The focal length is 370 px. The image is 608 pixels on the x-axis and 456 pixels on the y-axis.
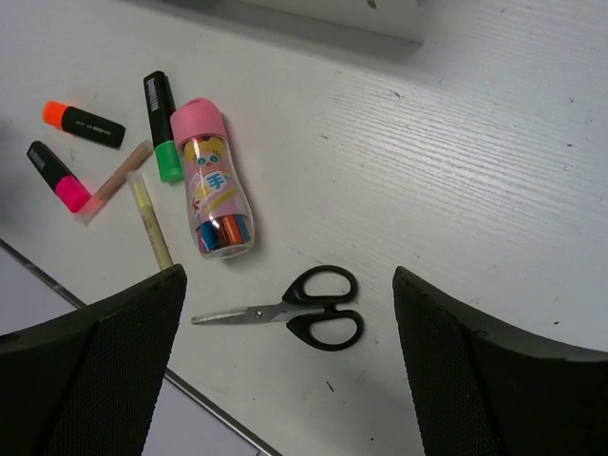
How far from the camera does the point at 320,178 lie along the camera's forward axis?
29.2 cm

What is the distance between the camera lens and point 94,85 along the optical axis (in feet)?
1.28

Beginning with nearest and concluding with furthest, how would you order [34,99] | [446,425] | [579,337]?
1. [446,425]
2. [579,337]
3. [34,99]

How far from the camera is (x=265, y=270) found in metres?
0.31

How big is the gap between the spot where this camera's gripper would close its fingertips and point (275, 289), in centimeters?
15.9

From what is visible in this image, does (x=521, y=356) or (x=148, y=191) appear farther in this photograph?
(x=148, y=191)

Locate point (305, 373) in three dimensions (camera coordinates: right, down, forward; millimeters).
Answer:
(1, 111, 293)

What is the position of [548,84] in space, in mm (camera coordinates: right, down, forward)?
(156, -96, 235)

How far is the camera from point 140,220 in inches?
14.24

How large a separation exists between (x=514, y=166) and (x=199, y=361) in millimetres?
295

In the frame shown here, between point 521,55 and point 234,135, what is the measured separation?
22.1 cm

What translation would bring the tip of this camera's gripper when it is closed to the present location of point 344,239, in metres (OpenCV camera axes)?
(0.037, -0.012, 0.134)

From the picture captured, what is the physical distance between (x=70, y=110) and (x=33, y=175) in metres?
0.10

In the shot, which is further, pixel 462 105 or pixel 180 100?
pixel 180 100

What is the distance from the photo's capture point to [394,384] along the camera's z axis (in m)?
0.27

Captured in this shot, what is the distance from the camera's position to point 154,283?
0.402ft

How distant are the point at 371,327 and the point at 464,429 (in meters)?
0.19

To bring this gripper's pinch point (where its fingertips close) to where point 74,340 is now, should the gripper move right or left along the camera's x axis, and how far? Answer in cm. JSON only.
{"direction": "left", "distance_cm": 4.2}

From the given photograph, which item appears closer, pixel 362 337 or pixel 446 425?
pixel 446 425

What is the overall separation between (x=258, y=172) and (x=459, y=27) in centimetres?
18.2

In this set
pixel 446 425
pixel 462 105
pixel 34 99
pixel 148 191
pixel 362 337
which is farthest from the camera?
pixel 34 99

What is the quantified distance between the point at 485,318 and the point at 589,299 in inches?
7.21

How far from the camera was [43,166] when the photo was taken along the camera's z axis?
0.40 meters

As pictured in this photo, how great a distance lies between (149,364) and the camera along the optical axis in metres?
0.12

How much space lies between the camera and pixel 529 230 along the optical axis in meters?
0.24

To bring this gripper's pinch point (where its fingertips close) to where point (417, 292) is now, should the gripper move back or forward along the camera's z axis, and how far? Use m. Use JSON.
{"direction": "back", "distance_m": 0.031}

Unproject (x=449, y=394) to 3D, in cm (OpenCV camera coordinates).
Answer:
(3.6, 4.0, 9.2)
